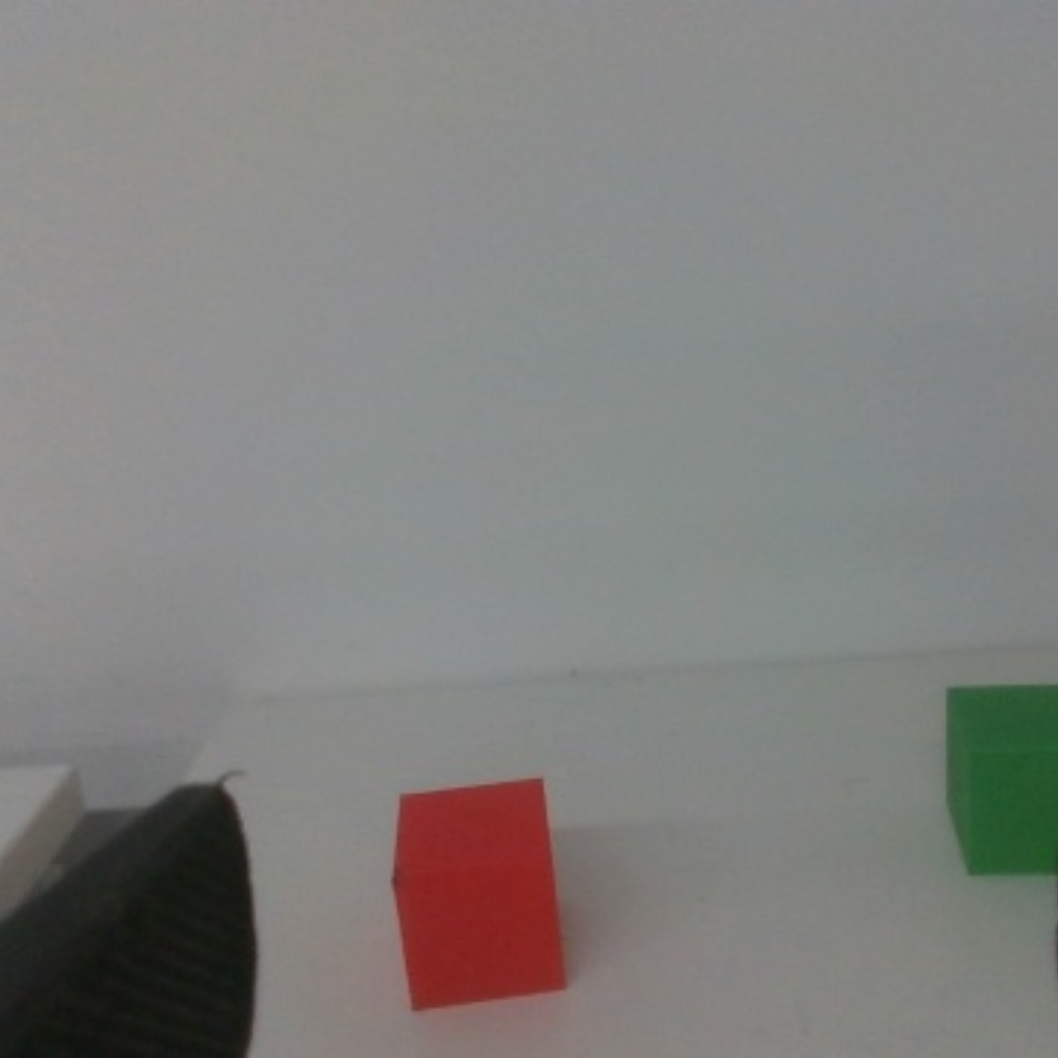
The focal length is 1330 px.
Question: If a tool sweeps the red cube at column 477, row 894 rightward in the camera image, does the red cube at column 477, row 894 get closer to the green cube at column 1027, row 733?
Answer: yes

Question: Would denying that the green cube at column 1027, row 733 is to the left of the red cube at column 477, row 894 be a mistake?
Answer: no

